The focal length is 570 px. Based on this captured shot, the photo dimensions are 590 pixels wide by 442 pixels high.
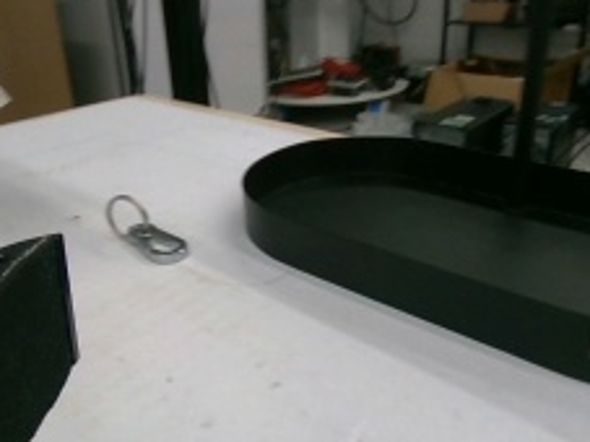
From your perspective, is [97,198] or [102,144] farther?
[102,144]

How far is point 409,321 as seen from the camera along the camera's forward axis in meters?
0.266

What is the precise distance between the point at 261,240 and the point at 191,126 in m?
0.301

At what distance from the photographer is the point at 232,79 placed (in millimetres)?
2542

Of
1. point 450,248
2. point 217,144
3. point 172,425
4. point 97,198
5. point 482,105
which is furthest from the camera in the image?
point 482,105

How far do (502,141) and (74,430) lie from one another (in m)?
1.744

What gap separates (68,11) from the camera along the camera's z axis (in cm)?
229.7

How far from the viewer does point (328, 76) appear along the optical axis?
10.099ft

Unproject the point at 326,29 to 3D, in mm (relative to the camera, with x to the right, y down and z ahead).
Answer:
(166, -1039, 3105)

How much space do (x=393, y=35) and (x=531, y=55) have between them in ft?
11.322

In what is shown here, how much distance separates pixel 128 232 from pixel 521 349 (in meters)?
0.231

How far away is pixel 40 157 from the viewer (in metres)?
0.517

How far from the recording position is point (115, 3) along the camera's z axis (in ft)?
4.534

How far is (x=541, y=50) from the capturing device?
325 mm

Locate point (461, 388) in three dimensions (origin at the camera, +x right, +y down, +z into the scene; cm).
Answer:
(6.5, 6.6, 22.3)

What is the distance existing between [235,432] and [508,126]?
5.630ft

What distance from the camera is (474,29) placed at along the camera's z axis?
3.257 meters

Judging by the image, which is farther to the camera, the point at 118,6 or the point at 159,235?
the point at 118,6

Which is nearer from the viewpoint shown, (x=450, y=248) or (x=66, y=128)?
(x=450, y=248)

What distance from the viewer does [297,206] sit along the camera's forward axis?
15.27 inches

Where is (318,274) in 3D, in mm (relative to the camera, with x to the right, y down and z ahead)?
(12, 29, 302)

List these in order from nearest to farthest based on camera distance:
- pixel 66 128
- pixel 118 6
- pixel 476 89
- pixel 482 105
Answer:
pixel 66 128, pixel 118 6, pixel 482 105, pixel 476 89

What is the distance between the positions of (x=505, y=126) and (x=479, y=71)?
3.619 feet
